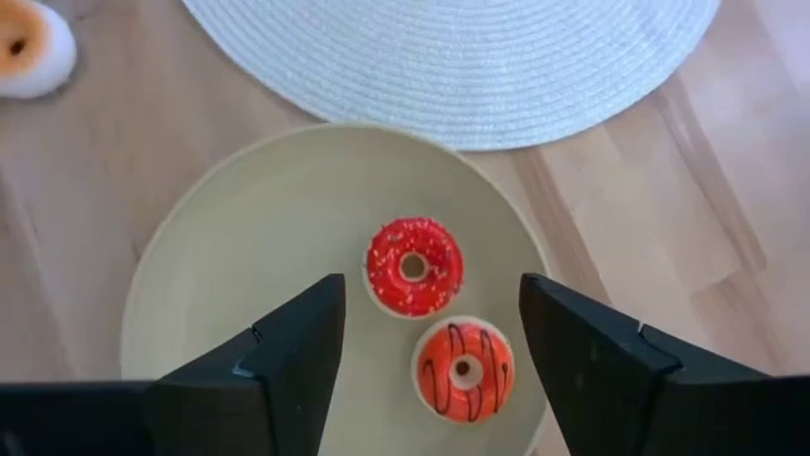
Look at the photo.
If the pale donut at (x=34, y=76) were moved to the other side of the orange-glazed donut at (x=462, y=365), which way would it travel in the picture, right or left?
right

Suppose a coordinate system puts the orange-glazed donut at (x=462, y=365) at a lower x than the pale donut at (x=34, y=76). Toward which image side, right or left, does x increase?
left

